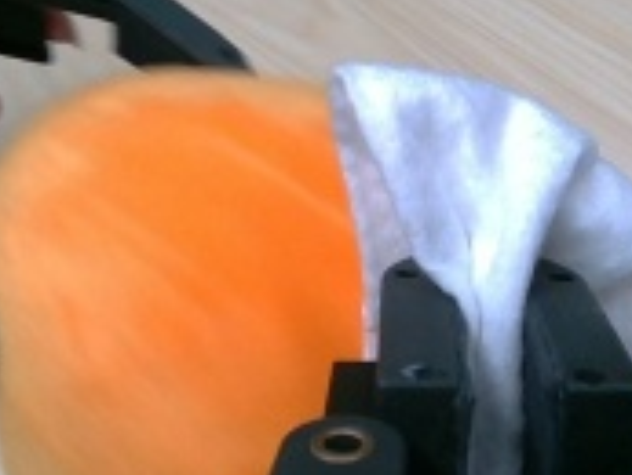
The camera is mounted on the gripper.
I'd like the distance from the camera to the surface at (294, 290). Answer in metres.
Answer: 0.114 m from the camera.
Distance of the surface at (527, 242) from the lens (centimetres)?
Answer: The surface at (527, 242) sits about 9.5 cm away.
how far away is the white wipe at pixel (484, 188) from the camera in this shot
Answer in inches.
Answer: Roughly 4.1 in from the viewpoint.
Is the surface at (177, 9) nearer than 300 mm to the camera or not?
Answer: yes
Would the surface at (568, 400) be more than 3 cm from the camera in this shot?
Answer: yes
